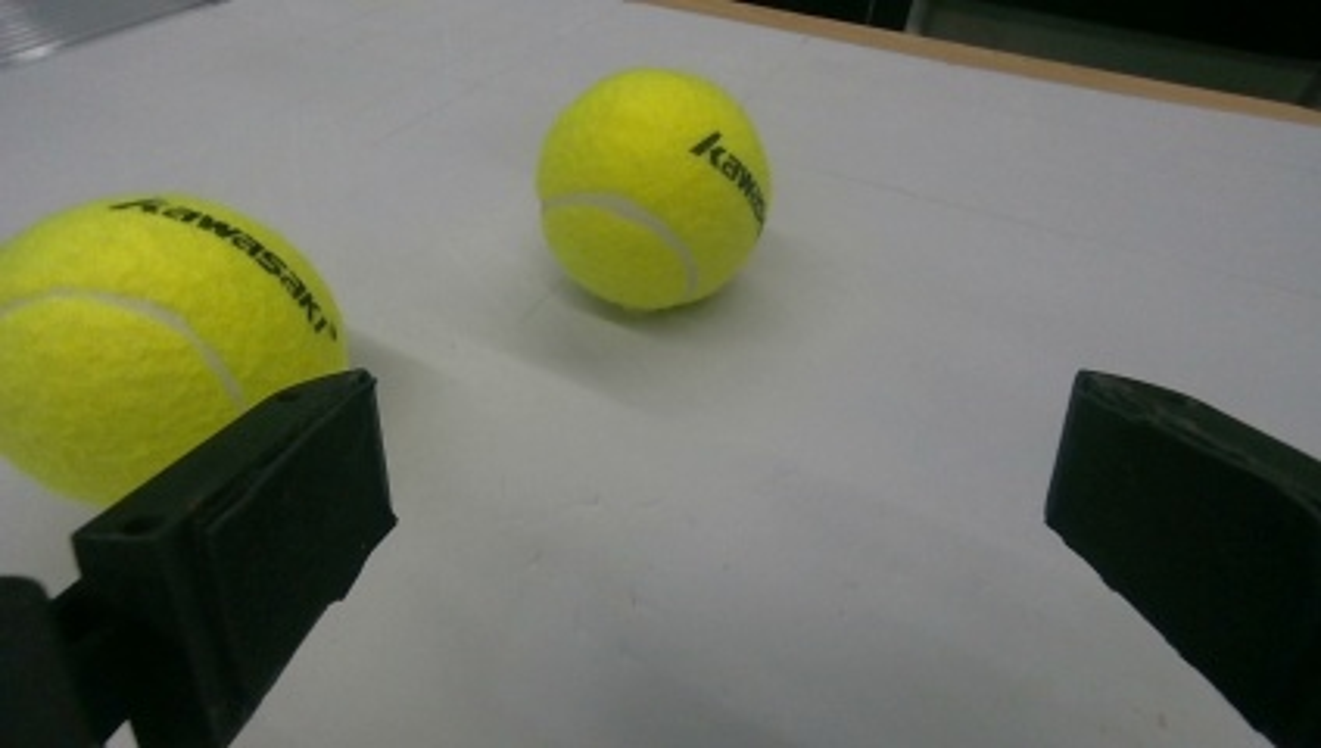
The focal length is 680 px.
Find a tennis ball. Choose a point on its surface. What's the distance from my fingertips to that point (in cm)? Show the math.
Where the fingertips would meet: at (713, 413), depth ≈ 11.2 cm
Tennis ball: at (652, 172), depth ≈ 16.3 cm
Forward = object depth - fingertip depth = 16.3 - 11.2 = 5.1 cm
Right of the fingertips ≈ -1.0 cm
Down from the fingertips ≈ -5.5 cm
Distance = sqrt(forward^2 + right^2 + down^2) = sqrt(5.1^2 + (-1.0)^2 + (-5.5)^2) = 7.6 cm
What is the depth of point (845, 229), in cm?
24.4
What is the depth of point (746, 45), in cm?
36.8
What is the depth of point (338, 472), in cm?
7.7
